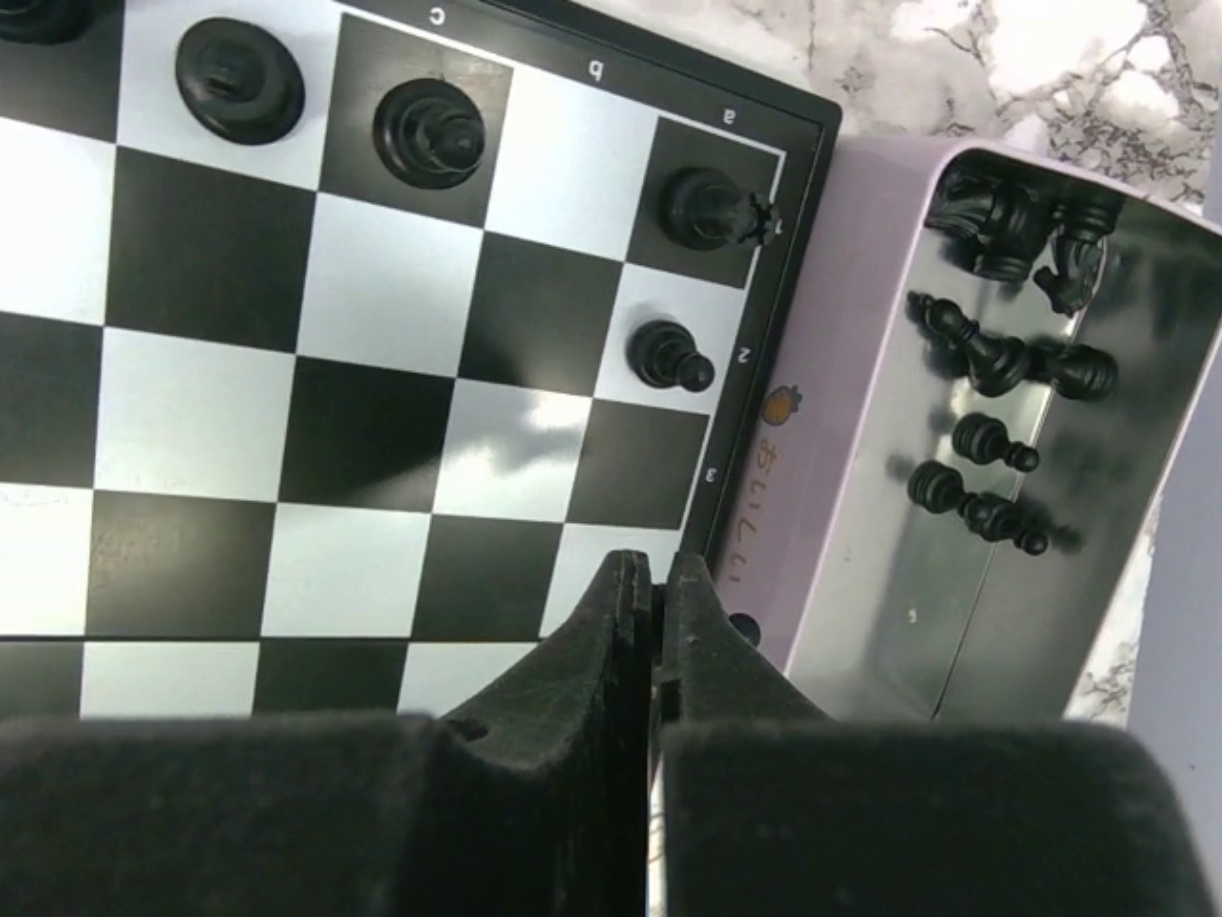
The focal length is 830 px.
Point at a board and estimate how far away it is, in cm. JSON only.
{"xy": [279, 438], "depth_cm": 16.7}
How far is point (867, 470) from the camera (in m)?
0.26
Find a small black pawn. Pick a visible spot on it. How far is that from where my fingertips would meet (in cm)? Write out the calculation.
Where the fingertips would meet: pixel (662, 568), depth ≈ 14.9 cm
Small black pawn: pixel (982, 444), depth ≈ 26.1 cm
Ahead = object depth − fingertip depth = 26.1 − 14.9 = 11.2 cm
Right of the fingertips ≈ 9.7 cm
Down from the fingertips ≈ -2.5 cm
Distance = √(ahead² + right² + down²) = √(11.2² + 9.7² + (-2.5)²) = 15.0 cm
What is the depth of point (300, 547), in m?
0.18
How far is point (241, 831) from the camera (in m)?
0.03
